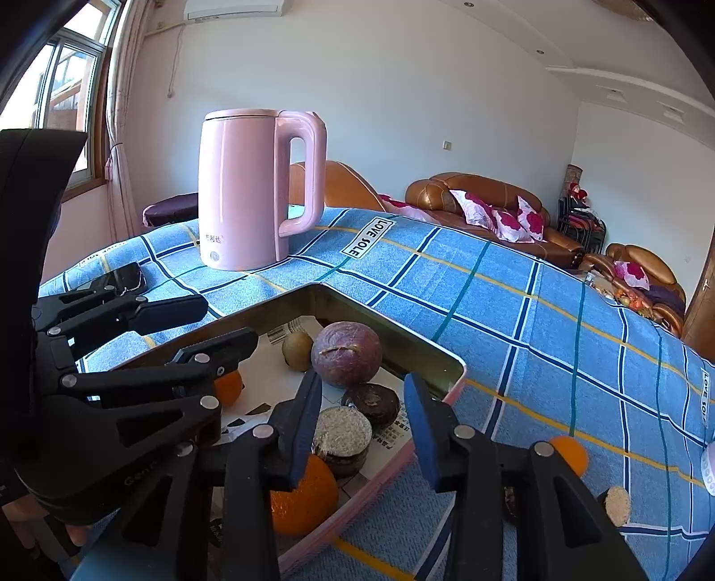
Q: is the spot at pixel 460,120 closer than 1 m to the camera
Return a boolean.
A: false
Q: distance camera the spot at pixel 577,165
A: 2.80 m, roughly.
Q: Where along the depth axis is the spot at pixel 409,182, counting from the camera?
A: 2.36 m.
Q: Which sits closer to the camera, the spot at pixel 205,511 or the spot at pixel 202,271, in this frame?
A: The spot at pixel 205,511, by the look of it.
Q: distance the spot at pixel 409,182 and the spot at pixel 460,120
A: approx 0.91 m
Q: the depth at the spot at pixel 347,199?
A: The camera is 1.05 m from the spot at pixel 347,199.
